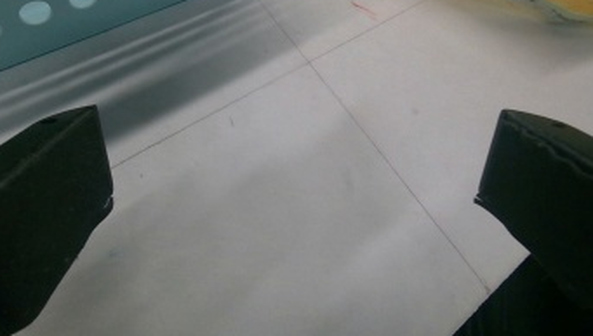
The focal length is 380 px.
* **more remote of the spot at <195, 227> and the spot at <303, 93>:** The spot at <303, 93>.
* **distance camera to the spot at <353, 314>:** 124 mm.
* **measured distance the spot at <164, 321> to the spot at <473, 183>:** 124 mm.
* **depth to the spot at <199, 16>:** 148 mm.
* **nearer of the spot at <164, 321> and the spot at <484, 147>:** The spot at <164, 321>.
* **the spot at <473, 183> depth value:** 154 mm.
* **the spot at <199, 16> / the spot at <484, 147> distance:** 129 mm.
